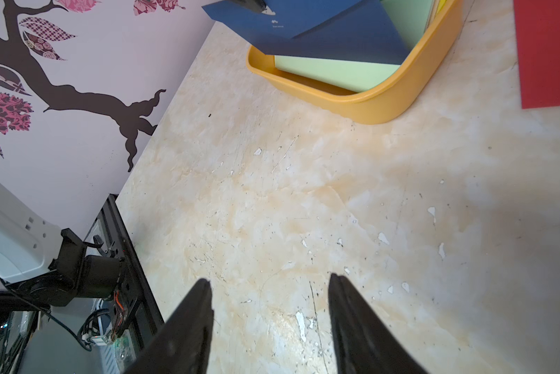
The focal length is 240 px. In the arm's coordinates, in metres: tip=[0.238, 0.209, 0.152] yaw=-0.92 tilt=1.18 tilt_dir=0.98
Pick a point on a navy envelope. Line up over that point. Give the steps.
Navy envelope: pixel (324, 26)
Going straight down, the gripper lands at: (379, 310)
Offset right in the image: about 0.031 m (as if seen from straight overhead; perspective puts the point's pixel left of the landing spot)
Offset up in the image: about 0.199 m
Image right, in the arm's axes = (cos(yaw), sin(yaw)) = (cos(-0.92), sin(-0.92)) = (0.606, -0.796)
Image up, in the arm's axes = (-sin(yaw), cos(yaw)) = (0.796, 0.606)
Move = offset right * image right + offset up * image up = 0.031 * (0.606, -0.796) + 0.199 * (0.796, 0.606) = (0.177, 0.096) m
Target = tip + move = (0.238, 0.209) + (0.177, 0.096) = (0.415, 0.305) m
Distance to move = sqrt(0.177^2 + 0.096^2) = 0.201 m
Lined up before moving (within 0.02 m)? 0.201 >= 0.02, so no
